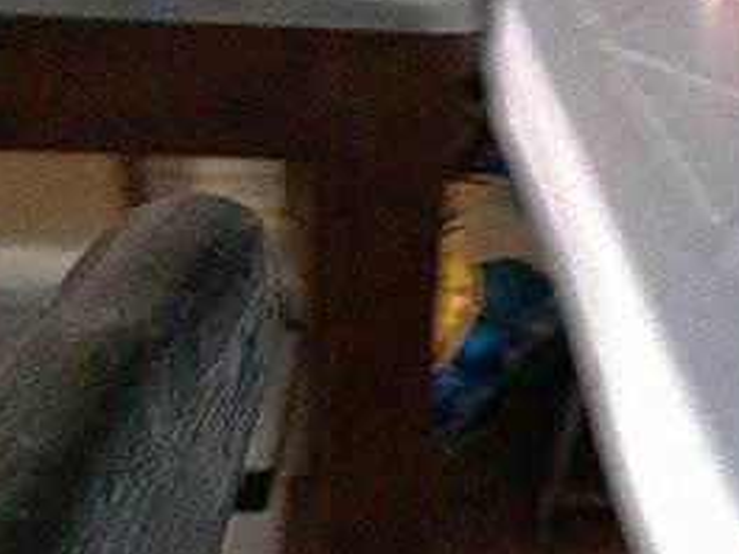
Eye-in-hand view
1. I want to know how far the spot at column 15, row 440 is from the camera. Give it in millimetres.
roughly 70 mm
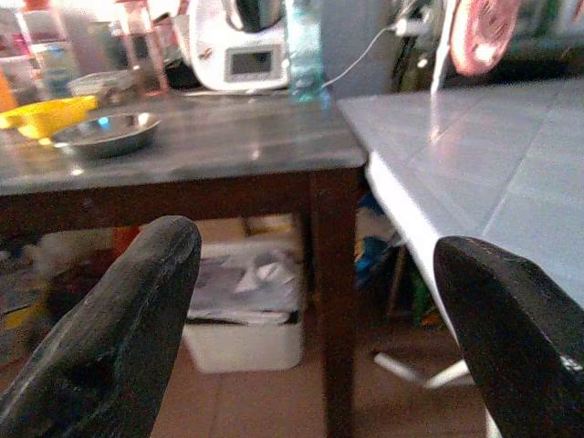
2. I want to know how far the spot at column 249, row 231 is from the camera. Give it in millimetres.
roughly 1109 mm
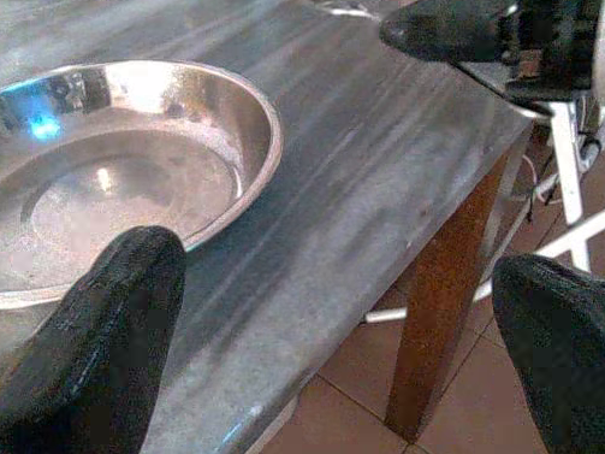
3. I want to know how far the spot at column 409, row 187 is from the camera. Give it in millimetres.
roughly 229 mm
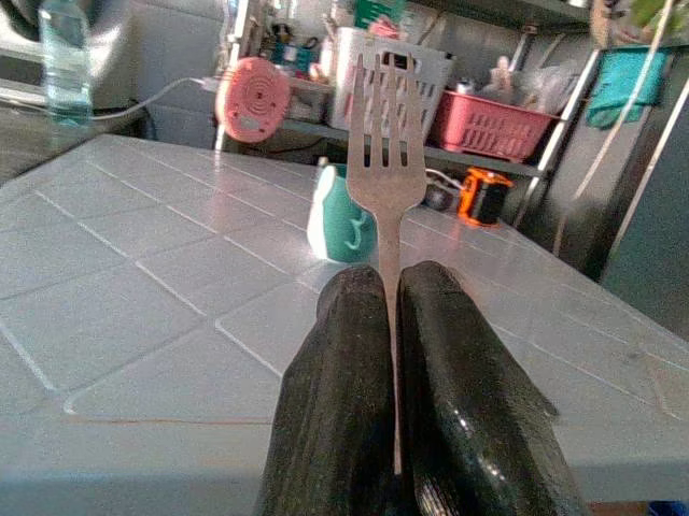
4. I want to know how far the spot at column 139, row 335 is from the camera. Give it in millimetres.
roughly 286 mm
